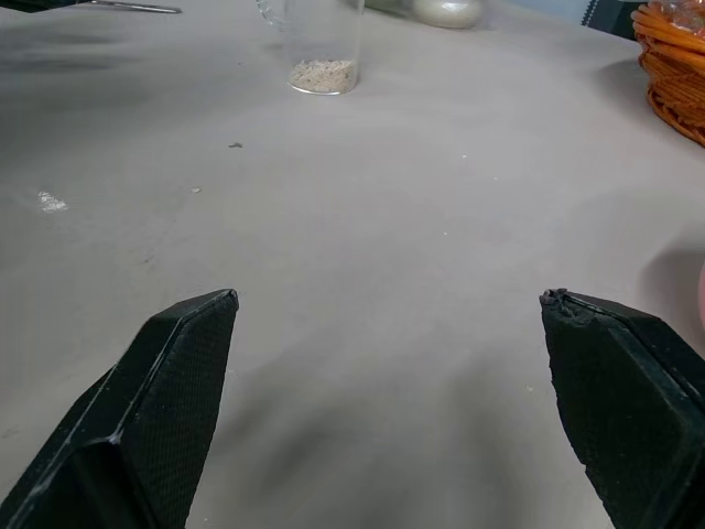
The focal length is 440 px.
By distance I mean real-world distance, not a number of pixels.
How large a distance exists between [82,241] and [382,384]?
144 millimetres

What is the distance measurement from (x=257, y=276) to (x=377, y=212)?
2.98 inches

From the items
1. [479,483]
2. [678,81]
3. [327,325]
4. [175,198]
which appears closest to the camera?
[479,483]

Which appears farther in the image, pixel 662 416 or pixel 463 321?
pixel 463 321

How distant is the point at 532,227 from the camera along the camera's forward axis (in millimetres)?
231

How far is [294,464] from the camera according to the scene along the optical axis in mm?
125

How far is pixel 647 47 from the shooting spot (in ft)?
1.171

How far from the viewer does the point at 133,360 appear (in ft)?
0.223

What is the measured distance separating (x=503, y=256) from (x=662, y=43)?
267mm

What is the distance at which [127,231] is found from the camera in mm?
197

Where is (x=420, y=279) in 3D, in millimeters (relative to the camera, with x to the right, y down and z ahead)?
(33, 6, 192)

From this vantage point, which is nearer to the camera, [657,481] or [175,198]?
[657,481]

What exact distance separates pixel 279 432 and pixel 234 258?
8.4 centimetres

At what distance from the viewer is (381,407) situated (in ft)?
0.469

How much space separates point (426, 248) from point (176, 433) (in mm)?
158

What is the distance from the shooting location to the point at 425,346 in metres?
0.163

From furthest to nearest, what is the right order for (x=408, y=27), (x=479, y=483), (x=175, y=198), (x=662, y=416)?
1. (x=408, y=27)
2. (x=175, y=198)
3. (x=479, y=483)
4. (x=662, y=416)

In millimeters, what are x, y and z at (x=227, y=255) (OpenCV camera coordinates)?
(-52, -5, 191)

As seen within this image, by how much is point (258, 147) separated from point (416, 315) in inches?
5.93

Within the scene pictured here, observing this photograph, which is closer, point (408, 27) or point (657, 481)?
point (657, 481)

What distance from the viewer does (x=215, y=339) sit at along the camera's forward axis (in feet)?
0.290

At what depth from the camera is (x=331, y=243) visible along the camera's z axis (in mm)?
204

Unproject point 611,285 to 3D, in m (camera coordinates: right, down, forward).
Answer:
(0.124, 0.009, 0.201)
